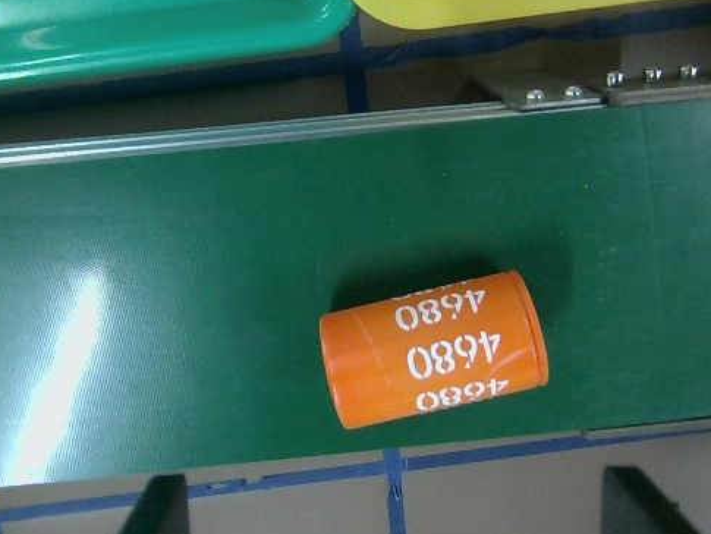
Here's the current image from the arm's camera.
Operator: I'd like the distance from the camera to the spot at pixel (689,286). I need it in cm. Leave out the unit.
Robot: 29.0
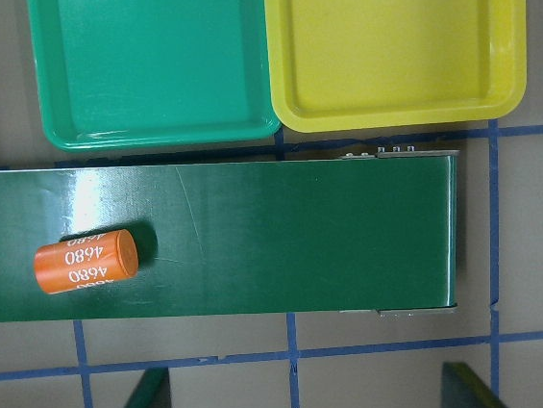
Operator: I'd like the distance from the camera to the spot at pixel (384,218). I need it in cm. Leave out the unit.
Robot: 43.4
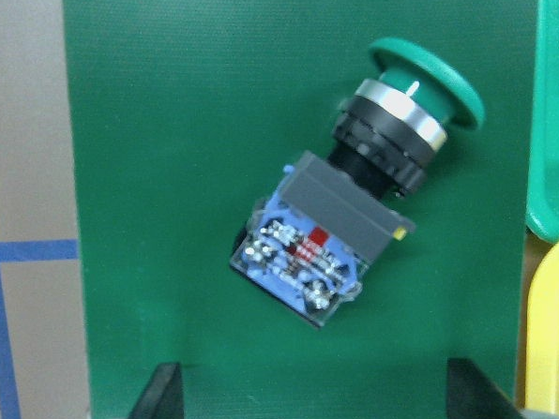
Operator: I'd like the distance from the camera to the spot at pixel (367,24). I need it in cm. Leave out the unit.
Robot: 13.8
